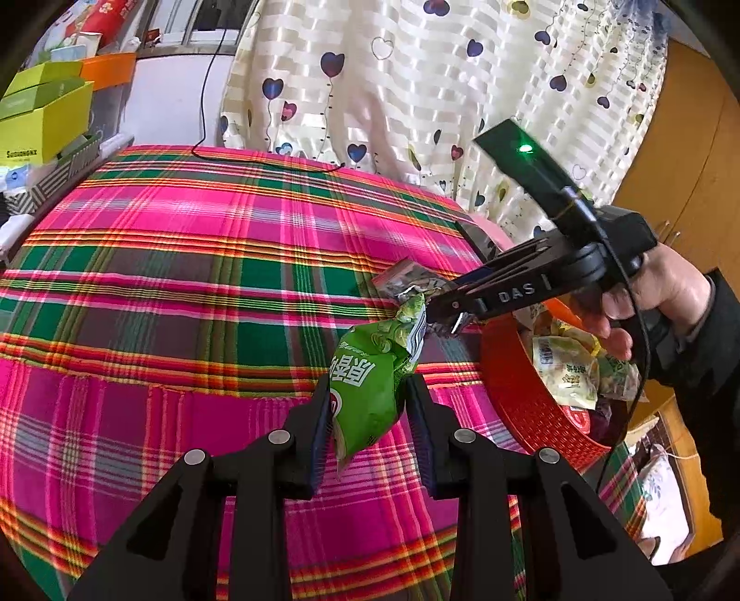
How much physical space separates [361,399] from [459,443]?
3.8 cm

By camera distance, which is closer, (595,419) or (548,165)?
(548,165)

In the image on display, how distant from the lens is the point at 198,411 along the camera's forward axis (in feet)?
0.457

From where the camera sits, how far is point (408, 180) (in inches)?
24.48

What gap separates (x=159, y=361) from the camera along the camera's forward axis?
0.482 ft

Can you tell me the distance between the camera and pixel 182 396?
0.140 m

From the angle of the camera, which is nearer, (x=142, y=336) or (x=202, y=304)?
(x=142, y=336)

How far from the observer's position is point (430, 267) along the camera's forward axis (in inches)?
13.96

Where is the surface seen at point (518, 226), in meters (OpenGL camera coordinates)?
(0.520, 0.289, -0.856)

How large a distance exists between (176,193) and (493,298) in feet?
1.194

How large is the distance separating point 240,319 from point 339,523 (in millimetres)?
155

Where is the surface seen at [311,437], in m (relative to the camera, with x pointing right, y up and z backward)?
(-0.017, -0.038, -0.079)

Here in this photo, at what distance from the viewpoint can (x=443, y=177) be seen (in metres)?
0.719

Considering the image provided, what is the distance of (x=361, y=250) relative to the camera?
1.054 feet

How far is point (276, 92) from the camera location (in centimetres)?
40.4

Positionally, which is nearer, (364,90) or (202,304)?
(202,304)

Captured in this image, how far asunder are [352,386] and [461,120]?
2.488 feet

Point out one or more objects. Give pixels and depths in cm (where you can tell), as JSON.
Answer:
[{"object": "black cable", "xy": [202, 111]}, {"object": "green snack packet", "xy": [370, 384], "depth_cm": 9.8}, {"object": "heart-patterned curtain", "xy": [416, 83], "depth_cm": 48.3}, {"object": "red basket", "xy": [517, 397], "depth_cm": 20.5}, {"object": "plaid cloth", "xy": [185, 258], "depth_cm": 21.4}]
